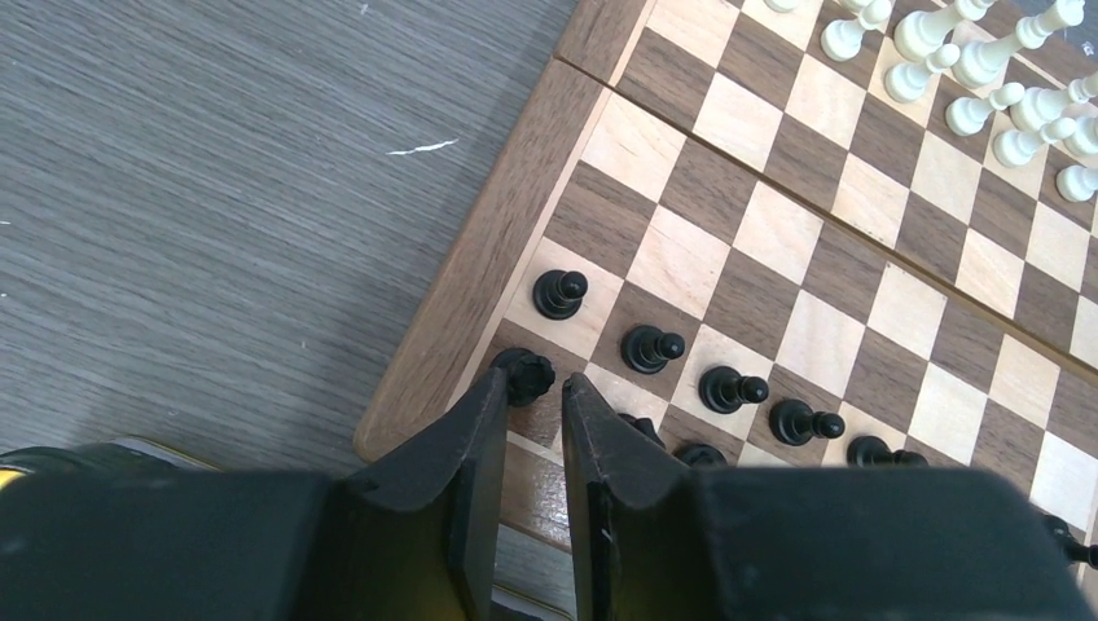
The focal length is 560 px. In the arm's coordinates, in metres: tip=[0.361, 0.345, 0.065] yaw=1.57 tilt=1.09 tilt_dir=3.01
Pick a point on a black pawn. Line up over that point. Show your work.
Black pawn: at (729, 388)
Going straight down, the gripper lands at: (520, 388)
Offset right in the picture ≈ 0.068 m
Offset up in the picture ≈ 0.001 m
Picture right, in the arm's axes = (cos(yaw), sin(yaw)) = (cos(1.57), sin(1.57)) = (0.001, 1.000)
Picture up, in the arm's axes = (-sin(yaw), cos(yaw)) = (-1.000, 0.001)
Move = offset right × picture right + offset up × picture up = 0.068 × (0.001, 1.000) + 0.001 × (-1.000, 0.001) = (-0.001, 0.068) m
New position = tip + move = (0.361, 0.345) + (-0.001, 0.068) = (0.360, 0.413) m
Distance to move = √((-0.001)² + 0.068²) = 0.068 m
Lined up to begin with (within 0.02 m)? 0.068 ≥ 0.02, so no
